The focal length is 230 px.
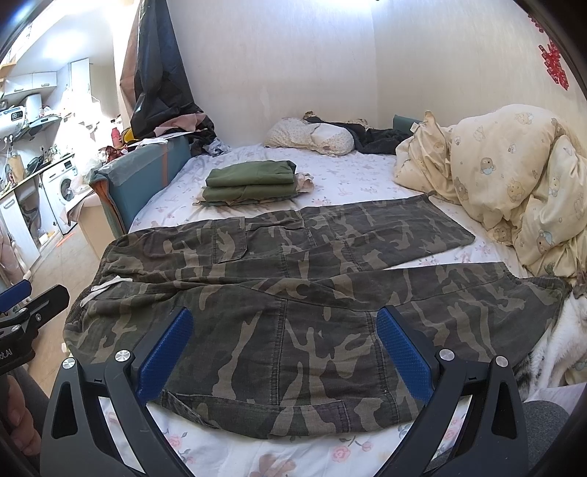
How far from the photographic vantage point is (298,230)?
51.5 centimetres

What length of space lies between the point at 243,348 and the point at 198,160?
123.4 cm

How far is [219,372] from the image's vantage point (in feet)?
0.826

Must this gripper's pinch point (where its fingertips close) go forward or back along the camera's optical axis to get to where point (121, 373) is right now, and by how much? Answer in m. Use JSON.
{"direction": "back", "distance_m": 0.076}

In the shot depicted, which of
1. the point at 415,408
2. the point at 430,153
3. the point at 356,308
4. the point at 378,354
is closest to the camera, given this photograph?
the point at 415,408

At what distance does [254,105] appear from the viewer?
1.439 meters

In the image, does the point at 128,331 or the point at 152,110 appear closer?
the point at 128,331

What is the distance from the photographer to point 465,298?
300 mm

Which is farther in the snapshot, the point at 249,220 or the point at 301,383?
the point at 249,220

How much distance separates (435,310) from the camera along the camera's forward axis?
29.8 cm

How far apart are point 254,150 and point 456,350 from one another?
139.5 centimetres

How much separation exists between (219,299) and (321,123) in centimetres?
128.7

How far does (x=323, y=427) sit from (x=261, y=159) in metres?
1.153

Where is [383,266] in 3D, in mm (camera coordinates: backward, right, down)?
(-397, 184, 42)

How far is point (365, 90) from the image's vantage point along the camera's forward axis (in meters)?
1.434

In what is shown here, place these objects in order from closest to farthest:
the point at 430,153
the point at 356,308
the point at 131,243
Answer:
the point at 356,308
the point at 131,243
the point at 430,153

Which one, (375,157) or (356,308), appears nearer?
(356,308)

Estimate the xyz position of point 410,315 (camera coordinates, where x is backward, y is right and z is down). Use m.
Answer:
(-0.301, 0.194, 0.110)

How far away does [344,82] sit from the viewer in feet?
4.560

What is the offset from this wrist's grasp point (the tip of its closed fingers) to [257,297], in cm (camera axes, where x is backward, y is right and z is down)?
(-21.5, -4.5, 4.7)

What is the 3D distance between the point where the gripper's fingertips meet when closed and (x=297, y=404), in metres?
0.173

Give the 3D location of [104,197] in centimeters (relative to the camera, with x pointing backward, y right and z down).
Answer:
(-46.5, -49.8, -12.9)

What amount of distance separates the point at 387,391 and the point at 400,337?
20.5cm

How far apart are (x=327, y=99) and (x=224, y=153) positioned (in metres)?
0.901

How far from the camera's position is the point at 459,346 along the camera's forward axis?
23.3 cm

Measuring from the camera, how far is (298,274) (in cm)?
40.4

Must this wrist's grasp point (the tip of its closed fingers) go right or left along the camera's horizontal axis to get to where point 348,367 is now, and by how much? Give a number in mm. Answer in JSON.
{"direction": "right", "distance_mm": 80}
